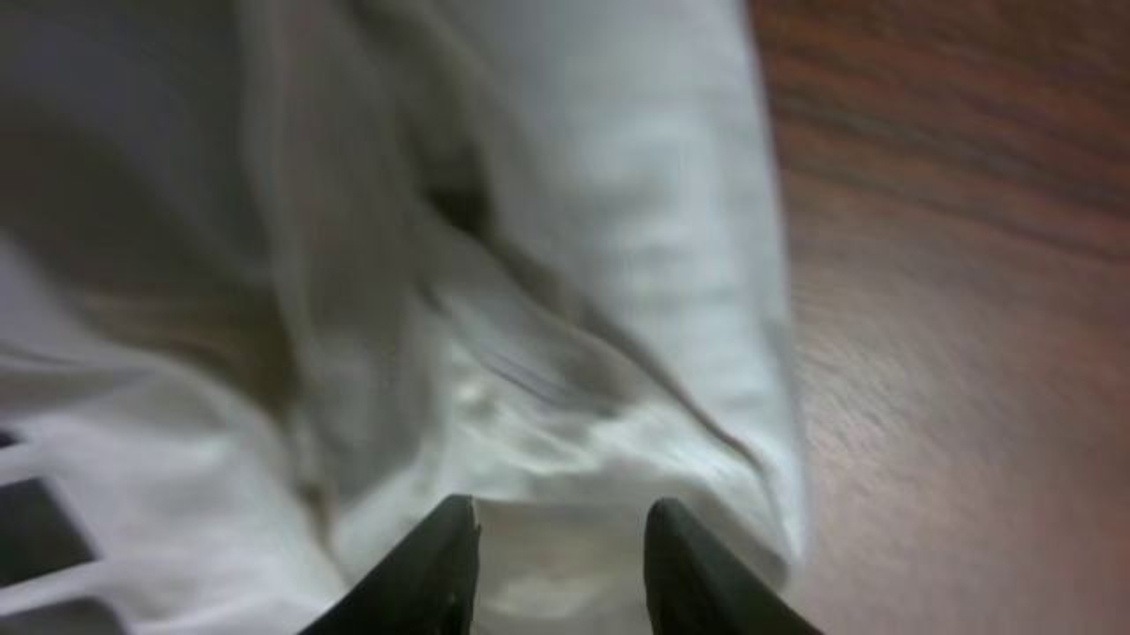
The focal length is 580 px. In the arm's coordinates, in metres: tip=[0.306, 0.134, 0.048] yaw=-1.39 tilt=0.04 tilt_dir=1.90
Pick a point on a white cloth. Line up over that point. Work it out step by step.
White cloth: pixel (542, 362)
Spot straight below the gripper: (569, 362)
Error right in the image ≈ -0.007 m
Error up in the image ≈ 0.000 m
Image right, in the arm's axes = (cos(yaw), sin(yaw)) = (cos(-1.39), sin(-1.39)) = (0.180, -0.984)
Image up, in the arm's axes = (-sin(yaw), cos(yaw)) = (0.984, 0.180)
Move = error right × image right + error up × image up = -0.007 × (0.180, -0.984) + 0.000 × (0.984, 0.180) = (-0.001, 0.007) m
New position = tip + move = (0.306, 0.134) + (-0.001, 0.007) = (0.305, 0.141) m
Distance to move = √((-0.001)² + 0.007²) = 0.007 m
Lined up before the move (within 0.02 m)? 0.007 < 0.02, so yes
